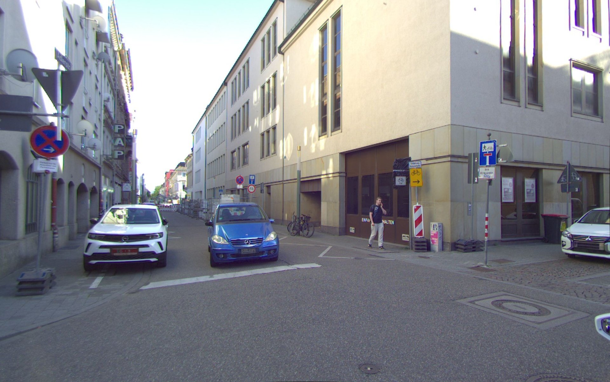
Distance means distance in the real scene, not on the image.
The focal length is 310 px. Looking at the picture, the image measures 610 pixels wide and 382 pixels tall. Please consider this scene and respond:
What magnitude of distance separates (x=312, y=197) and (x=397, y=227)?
347 inches

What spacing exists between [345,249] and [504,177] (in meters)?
6.64

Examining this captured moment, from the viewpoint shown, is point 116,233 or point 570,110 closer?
point 116,233

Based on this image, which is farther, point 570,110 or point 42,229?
point 570,110

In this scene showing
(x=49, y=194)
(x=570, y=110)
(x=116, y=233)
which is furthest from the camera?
(x=570, y=110)

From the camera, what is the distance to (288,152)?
21654mm

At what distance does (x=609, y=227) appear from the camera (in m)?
8.41

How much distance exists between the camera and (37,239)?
25.5 feet

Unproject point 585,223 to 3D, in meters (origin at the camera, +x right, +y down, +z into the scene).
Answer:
(8.03, 0.83, 9.05)

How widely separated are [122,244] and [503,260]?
9550 mm

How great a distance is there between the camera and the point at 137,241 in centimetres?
722

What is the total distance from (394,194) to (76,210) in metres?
15.4

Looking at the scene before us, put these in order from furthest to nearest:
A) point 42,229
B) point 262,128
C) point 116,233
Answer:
point 262,128 → point 42,229 → point 116,233

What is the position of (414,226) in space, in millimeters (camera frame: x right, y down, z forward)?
(3686, 1084, 10800)

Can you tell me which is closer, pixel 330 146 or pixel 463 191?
pixel 463 191

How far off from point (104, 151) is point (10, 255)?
57.4 ft

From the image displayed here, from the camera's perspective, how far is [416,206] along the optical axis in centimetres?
1083

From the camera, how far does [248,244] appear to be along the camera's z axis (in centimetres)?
795

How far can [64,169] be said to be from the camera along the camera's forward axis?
11650 mm

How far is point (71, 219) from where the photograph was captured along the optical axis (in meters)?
12.9

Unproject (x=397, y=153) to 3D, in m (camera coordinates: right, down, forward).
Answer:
(3.74, -1.58, 13.00)

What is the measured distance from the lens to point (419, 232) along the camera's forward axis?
1076cm

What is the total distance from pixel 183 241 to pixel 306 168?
9.00 meters
